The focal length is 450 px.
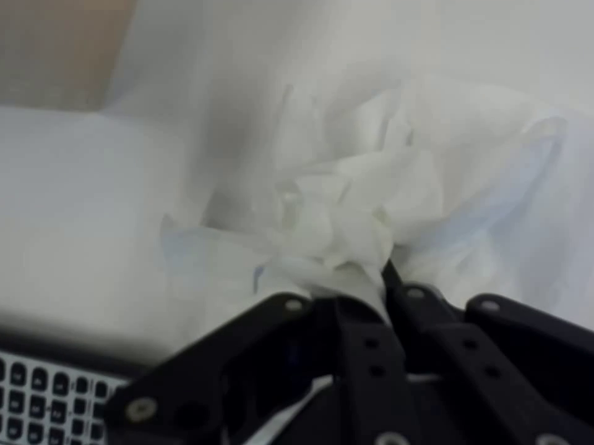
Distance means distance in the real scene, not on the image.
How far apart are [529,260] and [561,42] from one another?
0.08 m

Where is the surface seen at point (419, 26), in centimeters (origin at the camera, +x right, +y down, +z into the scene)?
(4.6, -7.3, 17.2)

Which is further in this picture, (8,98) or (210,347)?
(8,98)

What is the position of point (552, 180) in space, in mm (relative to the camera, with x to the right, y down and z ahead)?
(96, -16, 175)

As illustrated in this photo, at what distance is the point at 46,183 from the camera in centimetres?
19.2

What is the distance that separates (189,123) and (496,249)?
5.05 inches

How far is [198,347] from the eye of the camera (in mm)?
101

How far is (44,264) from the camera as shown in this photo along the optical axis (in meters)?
0.20

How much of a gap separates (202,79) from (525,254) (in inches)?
5.63

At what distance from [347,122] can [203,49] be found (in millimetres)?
67

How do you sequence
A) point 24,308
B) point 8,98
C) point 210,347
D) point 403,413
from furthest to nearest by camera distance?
point 24,308
point 8,98
point 210,347
point 403,413

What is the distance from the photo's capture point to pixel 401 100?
0.532 feet

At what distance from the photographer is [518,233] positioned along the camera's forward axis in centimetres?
17.4

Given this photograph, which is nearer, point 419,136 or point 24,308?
point 419,136

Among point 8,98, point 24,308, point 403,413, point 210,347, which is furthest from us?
point 24,308

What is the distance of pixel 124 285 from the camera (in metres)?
0.20

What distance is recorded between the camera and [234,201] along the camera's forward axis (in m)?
0.19

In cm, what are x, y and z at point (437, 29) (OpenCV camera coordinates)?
(5.2, -7.2, 17.2)

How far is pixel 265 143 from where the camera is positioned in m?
0.18

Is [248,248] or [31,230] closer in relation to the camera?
[248,248]

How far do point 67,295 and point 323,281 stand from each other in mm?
131

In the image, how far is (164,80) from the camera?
181 millimetres
